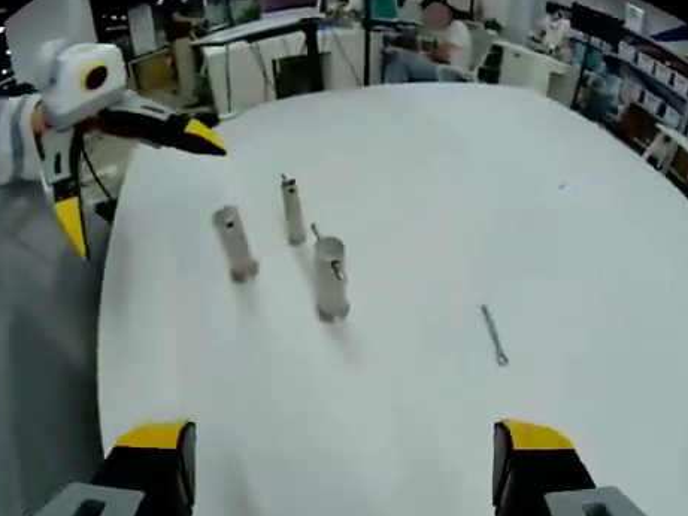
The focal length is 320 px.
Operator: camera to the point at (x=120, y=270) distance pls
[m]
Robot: 0.268 m.
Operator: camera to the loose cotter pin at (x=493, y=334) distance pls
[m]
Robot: 0.214 m.
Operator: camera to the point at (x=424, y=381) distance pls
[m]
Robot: 0.193 m.
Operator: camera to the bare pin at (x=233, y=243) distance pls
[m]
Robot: 0.227 m.
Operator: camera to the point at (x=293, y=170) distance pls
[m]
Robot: 0.380 m.
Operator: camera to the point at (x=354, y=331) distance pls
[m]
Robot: 0.221 m.
